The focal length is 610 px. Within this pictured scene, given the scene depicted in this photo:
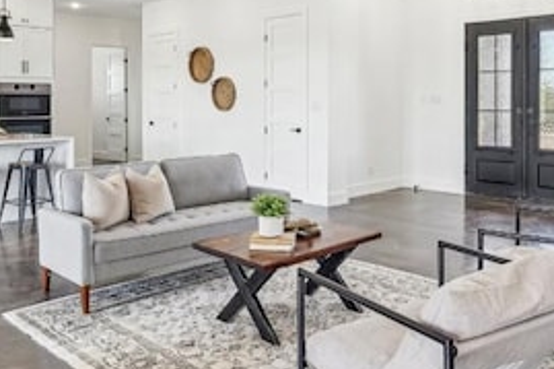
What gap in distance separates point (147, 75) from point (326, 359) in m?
8.29

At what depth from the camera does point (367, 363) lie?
6.89ft

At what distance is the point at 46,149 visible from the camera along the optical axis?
21.9 feet

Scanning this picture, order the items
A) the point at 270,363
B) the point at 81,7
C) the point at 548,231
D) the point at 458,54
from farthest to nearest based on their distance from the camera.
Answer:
1. the point at 81,7
2. the point at 458,54
3. the point at 548,231
4. the point at 270,363

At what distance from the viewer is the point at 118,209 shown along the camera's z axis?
4152 mm

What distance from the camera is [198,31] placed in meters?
8.78

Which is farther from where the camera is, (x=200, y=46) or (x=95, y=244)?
(x=200, y=46)

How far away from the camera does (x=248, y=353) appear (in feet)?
10.8

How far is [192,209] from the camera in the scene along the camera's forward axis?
4.77 m

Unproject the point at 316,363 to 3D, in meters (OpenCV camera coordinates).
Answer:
(0.14, 0.60, 2.23)

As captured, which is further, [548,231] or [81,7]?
[81,7]

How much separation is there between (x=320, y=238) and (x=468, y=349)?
78.6 inches

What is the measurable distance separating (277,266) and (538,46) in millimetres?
5409

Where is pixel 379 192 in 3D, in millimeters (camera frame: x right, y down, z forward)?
(1376, 81, 8141)

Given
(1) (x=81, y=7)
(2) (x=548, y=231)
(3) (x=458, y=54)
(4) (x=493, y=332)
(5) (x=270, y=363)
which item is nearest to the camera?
(4) (x=493, y=332)

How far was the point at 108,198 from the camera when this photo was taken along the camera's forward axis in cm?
409

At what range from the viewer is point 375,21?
8032 millimetres

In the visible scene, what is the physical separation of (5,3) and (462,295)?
7490mm

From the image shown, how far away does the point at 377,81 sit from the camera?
26.7 feet

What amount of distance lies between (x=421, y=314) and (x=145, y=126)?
8578 millimetres

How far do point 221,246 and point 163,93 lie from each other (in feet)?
20.8

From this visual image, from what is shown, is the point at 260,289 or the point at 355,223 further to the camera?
the point at 355,223

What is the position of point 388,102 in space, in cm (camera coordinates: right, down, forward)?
(155, -116, 834)
